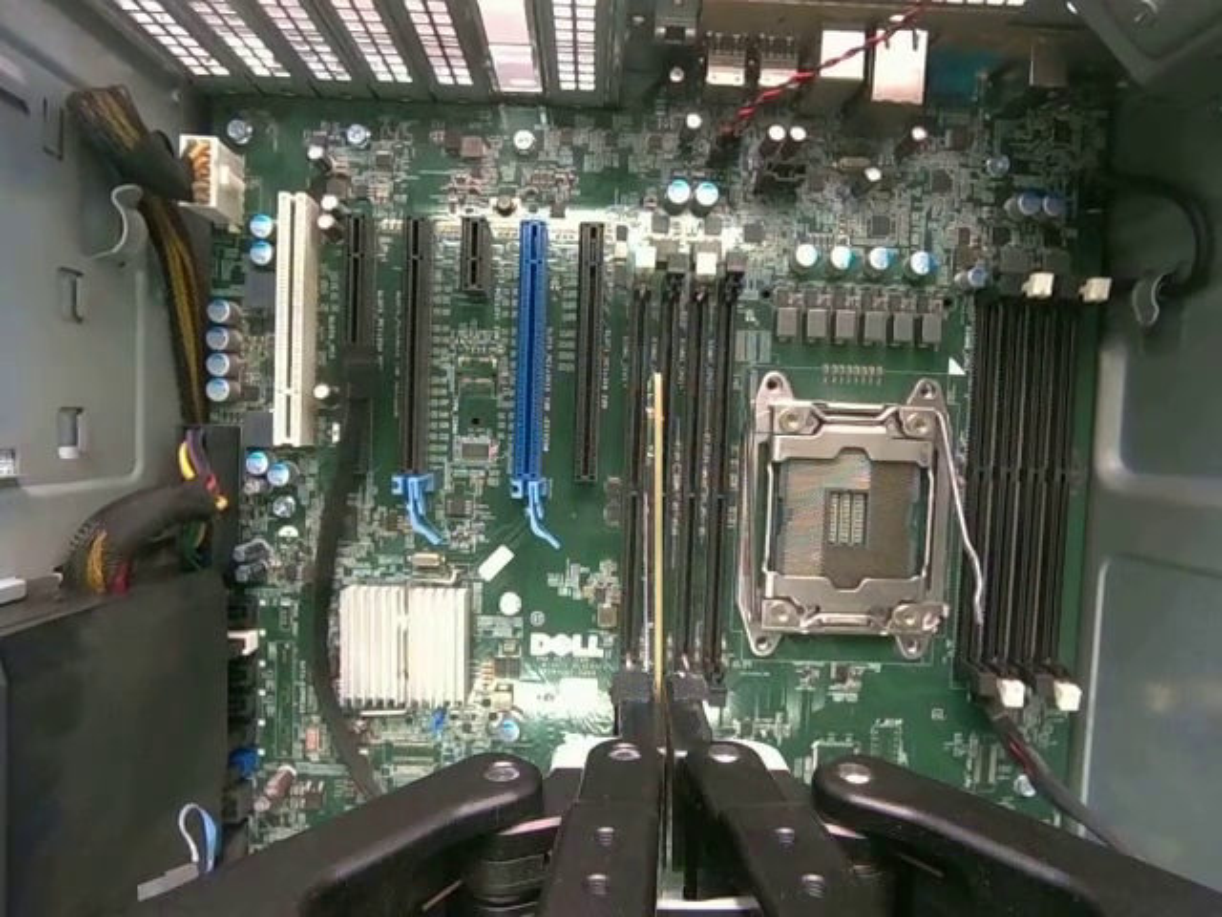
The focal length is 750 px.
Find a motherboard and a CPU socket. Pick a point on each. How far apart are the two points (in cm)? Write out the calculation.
Motherboard: pixel (673, 342), depth ≈ 26.8 cm
CPU socket: pixel (846, 486), depth ≈ 27.1 cm
Offset across the image ≈ 8.1 cm
Depth offset = 27.1 − 26.8 = 0.3 cm
Straight-line distance = √(offset across the image² + depth offset²) = √(8.1² + 0.3²) = 8.1 cm
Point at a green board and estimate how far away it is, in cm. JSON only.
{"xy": [825, 698], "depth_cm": 27.8}
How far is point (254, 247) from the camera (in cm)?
25.7
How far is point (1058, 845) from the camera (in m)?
0.084
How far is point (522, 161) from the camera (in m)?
0.266
